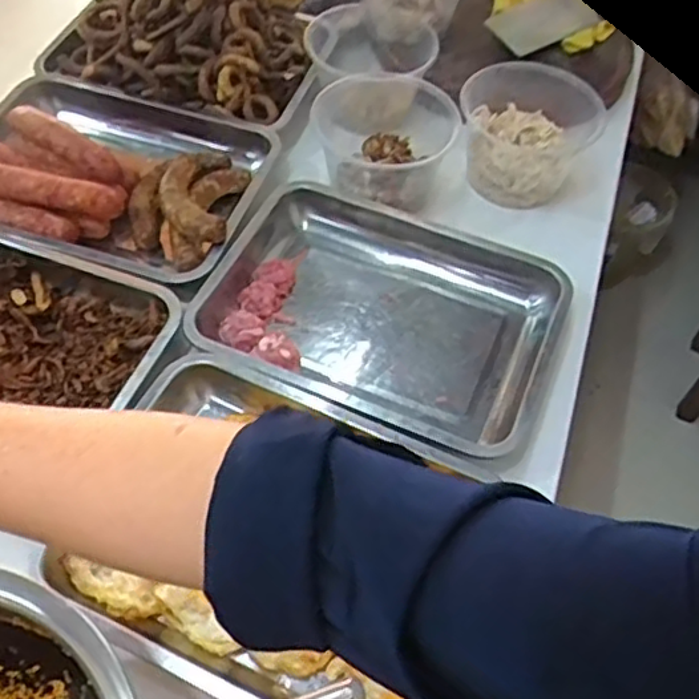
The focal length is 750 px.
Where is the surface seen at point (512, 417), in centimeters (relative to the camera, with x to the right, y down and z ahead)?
(15.8, 6.6, 72.6)

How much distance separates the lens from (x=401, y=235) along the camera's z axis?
0.867 metres

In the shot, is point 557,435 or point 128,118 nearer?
point 557,435

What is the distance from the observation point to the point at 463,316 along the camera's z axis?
2.792 feet

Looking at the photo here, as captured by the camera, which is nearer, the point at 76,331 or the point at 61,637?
the point at 61,637

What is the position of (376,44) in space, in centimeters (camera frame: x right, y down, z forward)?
(3.8, -42.9, 105.2)

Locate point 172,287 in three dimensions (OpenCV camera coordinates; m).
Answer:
(-0.190, -0.066, 0.800)

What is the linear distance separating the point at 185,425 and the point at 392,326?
0.497 meters

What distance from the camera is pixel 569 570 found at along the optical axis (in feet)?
0.811

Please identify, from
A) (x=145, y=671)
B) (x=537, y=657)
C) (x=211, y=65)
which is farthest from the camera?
(x=211, y=65)

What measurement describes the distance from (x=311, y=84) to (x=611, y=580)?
0.844 metres

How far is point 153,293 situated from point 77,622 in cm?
37.3

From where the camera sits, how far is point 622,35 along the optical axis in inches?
42.15

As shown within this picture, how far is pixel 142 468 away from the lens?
0.312m

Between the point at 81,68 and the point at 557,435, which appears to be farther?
the point at 81,68

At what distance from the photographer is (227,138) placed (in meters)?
0.962

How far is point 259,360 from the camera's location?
73.5 cm

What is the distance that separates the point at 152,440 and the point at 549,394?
50.7 cm

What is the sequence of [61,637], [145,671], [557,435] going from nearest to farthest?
[61,637], [145,671], [557,435]

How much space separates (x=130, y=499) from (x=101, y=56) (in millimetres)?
830

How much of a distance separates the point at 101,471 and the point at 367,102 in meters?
0.766

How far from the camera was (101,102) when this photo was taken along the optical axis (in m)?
0.971

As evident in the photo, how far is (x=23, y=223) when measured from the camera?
0.819m
